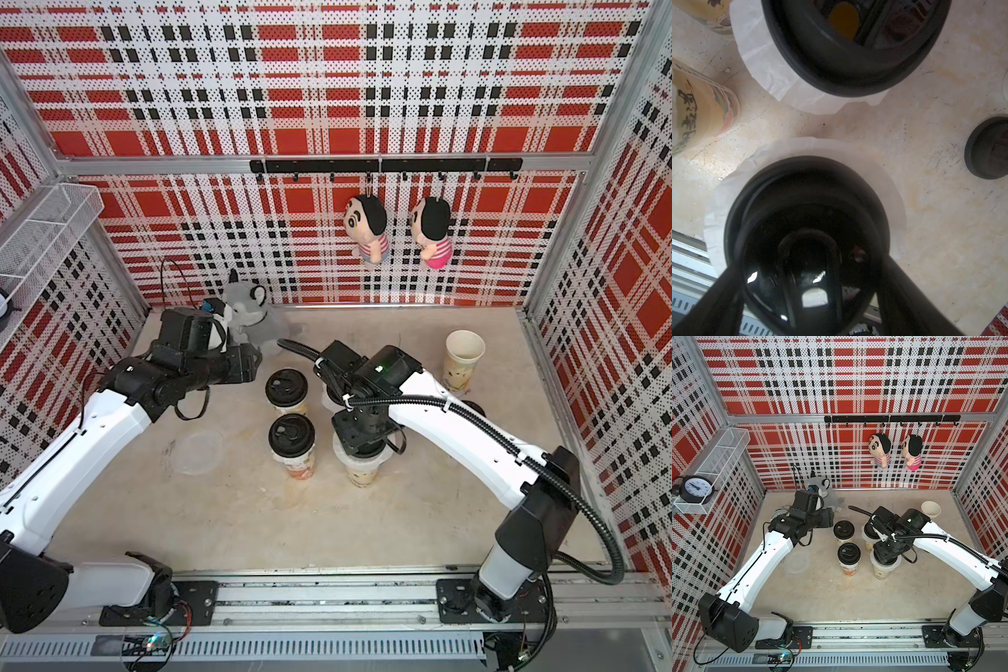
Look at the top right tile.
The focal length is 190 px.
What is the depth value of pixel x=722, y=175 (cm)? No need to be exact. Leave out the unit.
26
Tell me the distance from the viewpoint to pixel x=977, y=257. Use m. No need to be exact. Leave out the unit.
0.39
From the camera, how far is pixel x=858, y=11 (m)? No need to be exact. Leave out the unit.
0.08
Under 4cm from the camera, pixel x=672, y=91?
No
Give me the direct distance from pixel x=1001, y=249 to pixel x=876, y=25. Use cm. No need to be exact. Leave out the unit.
46
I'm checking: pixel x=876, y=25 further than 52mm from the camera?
Yes
